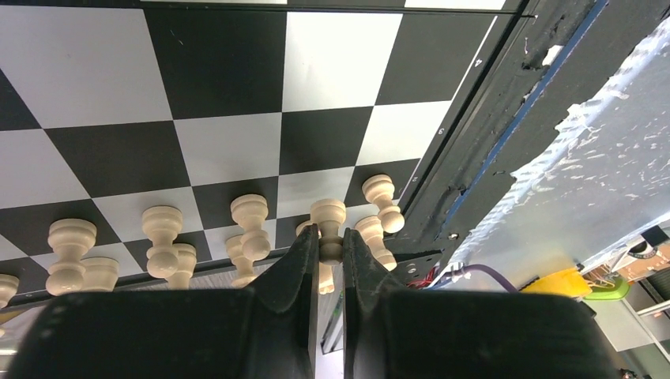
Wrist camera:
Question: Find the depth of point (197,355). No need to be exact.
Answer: roughly 3 centimeters

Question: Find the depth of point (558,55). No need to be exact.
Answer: roughly 17 centimeters

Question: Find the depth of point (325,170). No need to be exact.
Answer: roughly 16 centimeters

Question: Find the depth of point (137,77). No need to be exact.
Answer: roughly 10 centimeters

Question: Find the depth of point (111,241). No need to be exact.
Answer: roughly 15 centimeters

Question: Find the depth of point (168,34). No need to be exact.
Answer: roughly 9 centimeters

